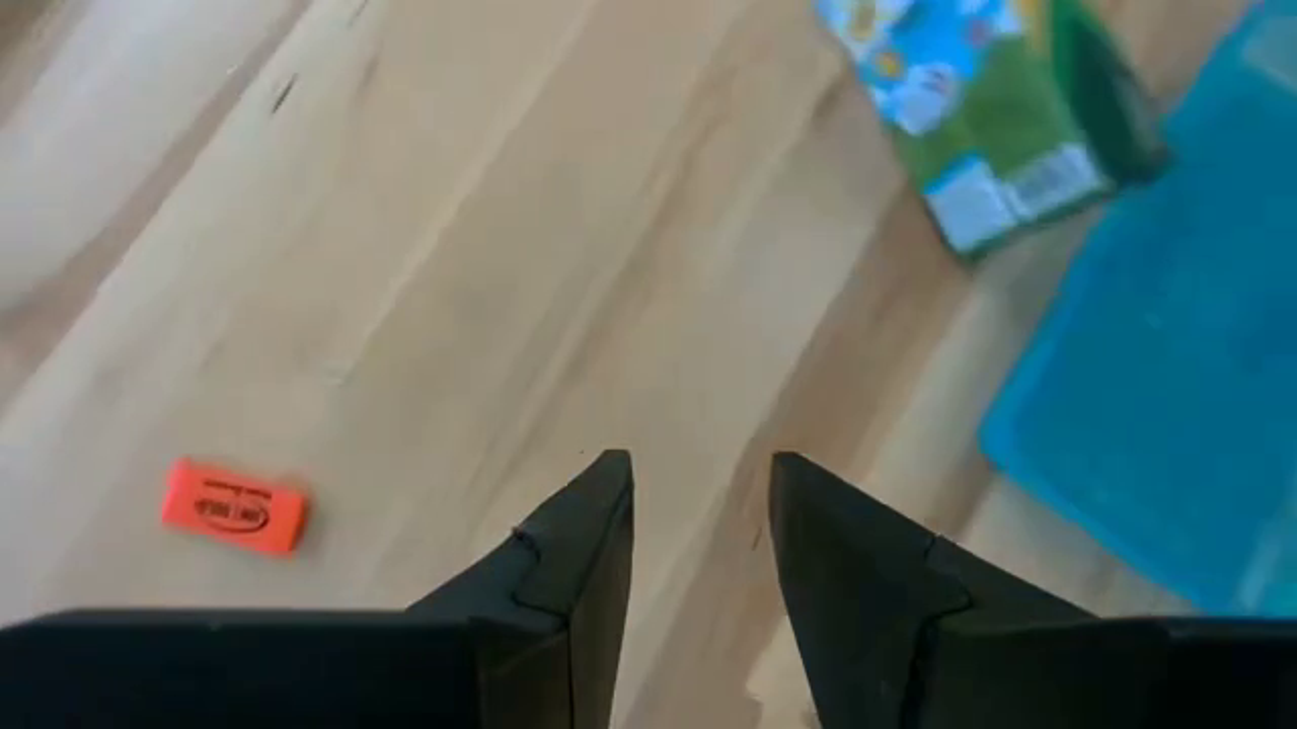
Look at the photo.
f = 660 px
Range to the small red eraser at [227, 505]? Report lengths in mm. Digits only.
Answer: 225
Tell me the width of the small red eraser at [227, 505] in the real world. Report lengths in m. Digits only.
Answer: 0.022
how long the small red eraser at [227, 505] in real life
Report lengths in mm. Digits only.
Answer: 48
